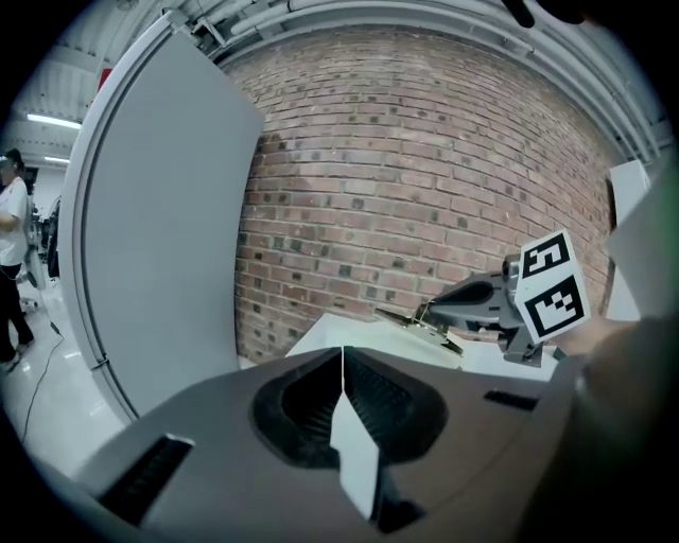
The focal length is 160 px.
front-most of the surface at column 305, row 259, the surface at column 472, row 300 = surface at column 472, row 300
measured depth of the surface at column 225, row 366 (cm) = 55.0
range offset the surface at column 294, row 169 behind the surface at column 363, row 353 (cm) = 46.3
